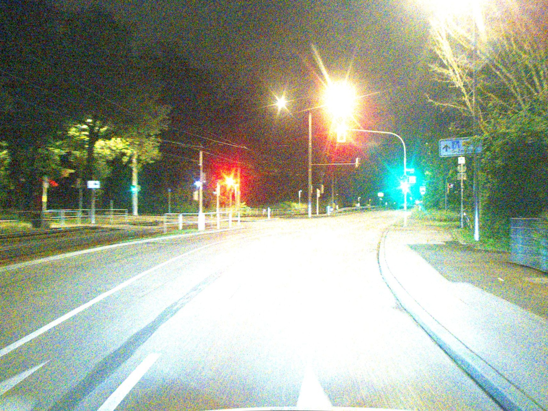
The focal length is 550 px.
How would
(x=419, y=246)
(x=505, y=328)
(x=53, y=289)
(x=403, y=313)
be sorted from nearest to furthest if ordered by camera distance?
(x=505, y=328) < (x=403, y=313) < (x=53, y=289) < (x=419, y=246)

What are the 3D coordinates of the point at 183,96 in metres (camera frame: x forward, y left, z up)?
(69.47, 11.36, 13.04)

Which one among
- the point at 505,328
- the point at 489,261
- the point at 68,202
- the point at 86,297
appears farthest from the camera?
the point at 68,202

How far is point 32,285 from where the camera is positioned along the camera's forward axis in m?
10.3

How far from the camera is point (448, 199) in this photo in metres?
55.7

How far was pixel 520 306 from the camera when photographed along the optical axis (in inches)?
303

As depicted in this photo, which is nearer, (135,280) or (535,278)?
(535,278)

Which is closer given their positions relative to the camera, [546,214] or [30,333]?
[30,333]

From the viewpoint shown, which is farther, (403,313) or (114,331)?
(403,313)

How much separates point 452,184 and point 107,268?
137ft

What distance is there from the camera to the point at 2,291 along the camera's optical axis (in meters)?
9.80

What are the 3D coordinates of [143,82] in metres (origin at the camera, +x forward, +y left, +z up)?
(41.98, 9.85, 8.89)

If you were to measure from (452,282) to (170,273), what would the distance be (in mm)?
5851

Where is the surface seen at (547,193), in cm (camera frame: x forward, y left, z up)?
(1867, -934, 39)

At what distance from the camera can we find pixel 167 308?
26.2ft

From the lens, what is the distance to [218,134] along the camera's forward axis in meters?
74.0

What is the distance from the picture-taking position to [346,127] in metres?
35.0

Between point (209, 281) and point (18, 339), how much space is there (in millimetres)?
4742

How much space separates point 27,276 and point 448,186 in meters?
43.2

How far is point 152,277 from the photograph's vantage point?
11.2 m

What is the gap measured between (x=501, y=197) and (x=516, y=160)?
73.8 inches

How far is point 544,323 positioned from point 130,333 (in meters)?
4.90

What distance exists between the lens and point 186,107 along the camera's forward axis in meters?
69.5
